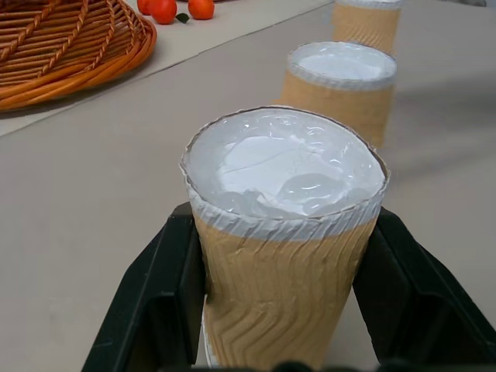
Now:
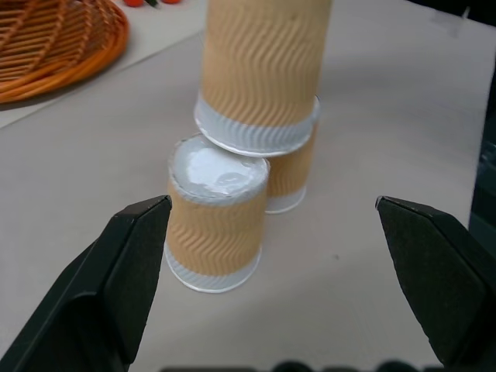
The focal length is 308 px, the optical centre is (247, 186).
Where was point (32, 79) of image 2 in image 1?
[45, 82]
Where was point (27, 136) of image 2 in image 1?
[32, 142]
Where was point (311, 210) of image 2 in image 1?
hidden
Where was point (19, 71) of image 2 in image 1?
[31, 74]
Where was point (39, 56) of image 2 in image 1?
[55, 58]
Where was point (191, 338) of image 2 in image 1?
out of view
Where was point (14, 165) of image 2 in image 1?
[10, 174]
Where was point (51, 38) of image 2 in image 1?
[69, 39]
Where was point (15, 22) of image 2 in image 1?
[32, 23]
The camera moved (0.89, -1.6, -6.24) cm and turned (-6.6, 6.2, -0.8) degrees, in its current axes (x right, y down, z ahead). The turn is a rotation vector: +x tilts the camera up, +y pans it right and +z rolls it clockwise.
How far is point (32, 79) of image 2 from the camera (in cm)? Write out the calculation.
Match in image 1: (45, 82)
Lens distortion: small
With the camera's turn undone = (45, 82) rotated by (6.6, -6.2, 0.8) degrees = (-17, 26)
Disparity in y = 26 - 79 = -53 px
Pixels from centre = 26 - 186 = -160 px
Depth = (focal length · move down - pixels from centre · move ahead) / disparity = (308 · (-1.6) - (-160) · (-6.24)) / (-53) = (-492.8 - 998.4) / (-53) = -1491.2 / (-53) = 28.1 cm
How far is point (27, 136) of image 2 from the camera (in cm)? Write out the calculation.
Match in image 1: (32, 142)
Lens distortion: small
With the camera's turn undone = (32, 142) rotated by (6.6, -6.2, 0.8) degrees = (-27, 96)
Disparity in x = -27 - 27 = -54 px
Pixels from centre = -27 - 247 = -274 px
Depth = (focal length · move right - pixels from centre · move ahead) / disparity = (308 · 0.89 - (-274) · (-6.24)) / (-54) = (274.12 - 1709.76) / (-54) = -1435.64 / (-54) = 26.6 cm
